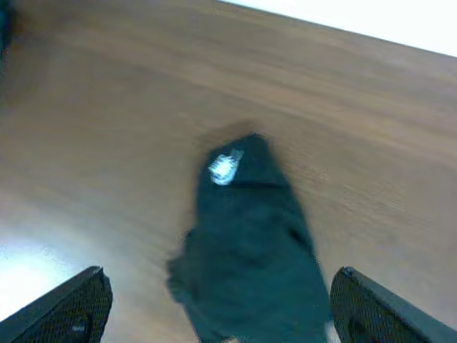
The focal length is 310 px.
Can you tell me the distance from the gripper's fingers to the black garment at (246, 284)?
The Euclidean distance from the gripper fingertips to the black garment at (246, 284) is 257 mm.
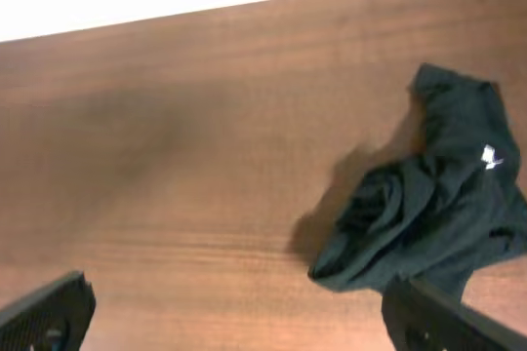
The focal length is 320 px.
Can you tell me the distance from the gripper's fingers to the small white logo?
The Euclidean distance from the gripper fingertips to the small white logo is 352 mm.
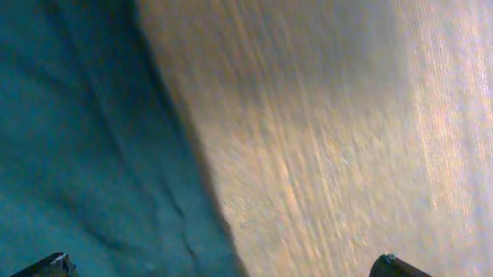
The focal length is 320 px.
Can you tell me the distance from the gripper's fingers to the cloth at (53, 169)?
The Euclidean distance from the gripper fingertips to the cloth is 83 mm.
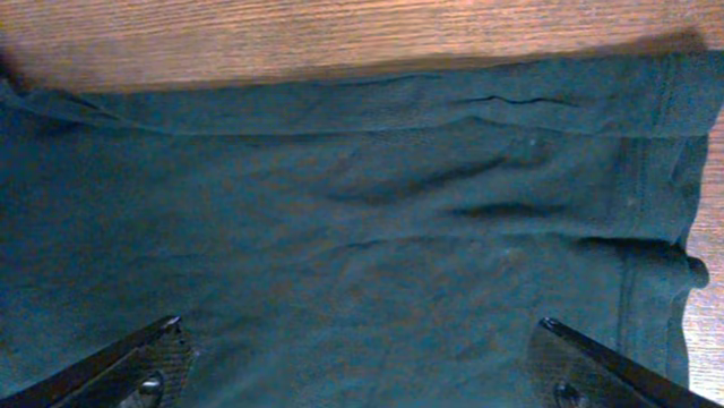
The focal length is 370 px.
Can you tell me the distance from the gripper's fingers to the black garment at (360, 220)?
The Euclidean distance from the gripper fingertips to the black garment is 110 mm.
